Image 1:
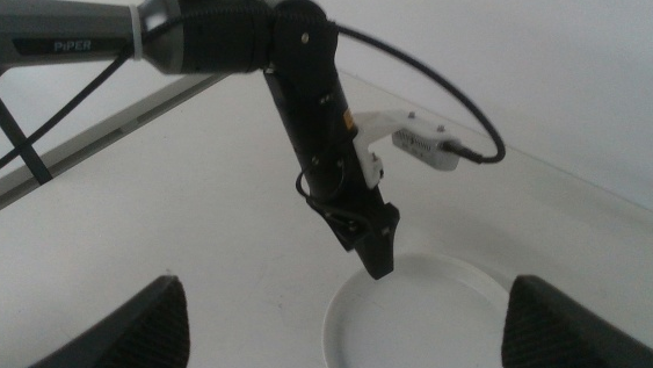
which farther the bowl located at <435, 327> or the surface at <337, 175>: the bowl located at <435, 327>
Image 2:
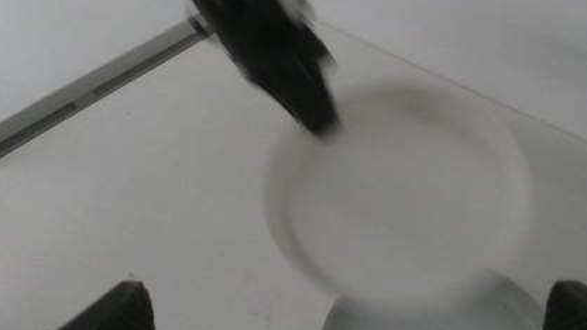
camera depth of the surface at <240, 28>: 40.7 centimetres
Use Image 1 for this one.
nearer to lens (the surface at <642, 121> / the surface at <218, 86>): the surface at <642, 121>
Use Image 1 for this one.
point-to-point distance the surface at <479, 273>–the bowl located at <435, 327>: 7.6 centimetres
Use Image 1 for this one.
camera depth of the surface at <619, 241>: 57.3 centimetres
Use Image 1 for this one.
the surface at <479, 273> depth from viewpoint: 53.8 centimetres
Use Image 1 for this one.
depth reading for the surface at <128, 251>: 59.7 centimetres
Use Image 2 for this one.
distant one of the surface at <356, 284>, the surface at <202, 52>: the surface at <202, 52>
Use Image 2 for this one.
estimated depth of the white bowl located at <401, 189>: 62.8 centimetres
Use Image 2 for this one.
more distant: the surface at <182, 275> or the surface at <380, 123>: the surface at <380, 123>
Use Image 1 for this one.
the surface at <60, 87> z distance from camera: 85.4 centimetres
